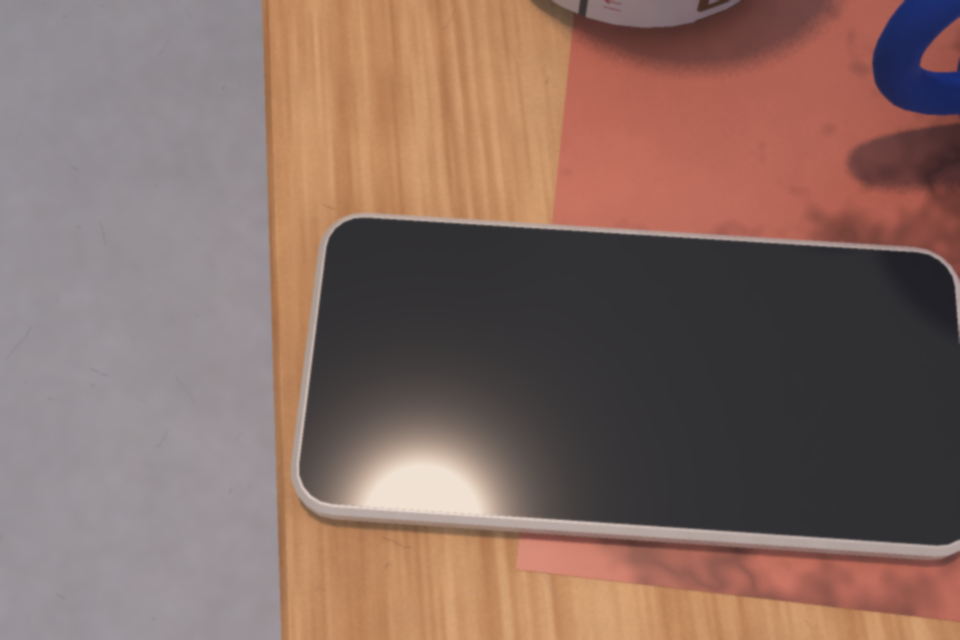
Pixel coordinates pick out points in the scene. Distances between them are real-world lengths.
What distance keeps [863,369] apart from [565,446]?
0.070m

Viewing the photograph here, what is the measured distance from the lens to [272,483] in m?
0.980

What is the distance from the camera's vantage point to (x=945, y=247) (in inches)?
11.16

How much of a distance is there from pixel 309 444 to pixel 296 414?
1.4 centimetres

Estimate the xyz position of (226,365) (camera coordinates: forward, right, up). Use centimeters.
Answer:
(101.7, -21.9, -3.9)

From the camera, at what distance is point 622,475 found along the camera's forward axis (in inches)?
10.05

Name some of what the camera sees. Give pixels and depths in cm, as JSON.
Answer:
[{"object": "phone", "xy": [633, 386], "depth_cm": 26.2}]

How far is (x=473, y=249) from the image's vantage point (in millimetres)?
274

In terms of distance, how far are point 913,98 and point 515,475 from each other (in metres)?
0.123

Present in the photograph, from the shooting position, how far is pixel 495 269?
0.893 ft

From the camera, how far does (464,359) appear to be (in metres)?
0.265

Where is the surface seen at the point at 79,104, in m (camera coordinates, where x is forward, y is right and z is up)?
(1.107, -0.377, 0.203)

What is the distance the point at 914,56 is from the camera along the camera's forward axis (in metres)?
0.246

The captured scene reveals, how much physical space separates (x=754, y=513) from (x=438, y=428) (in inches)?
2.78

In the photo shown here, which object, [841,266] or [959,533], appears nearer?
[959,533]

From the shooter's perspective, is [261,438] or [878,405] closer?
[878,405]

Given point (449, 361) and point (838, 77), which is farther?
point (838, 77)

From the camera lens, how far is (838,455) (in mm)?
257
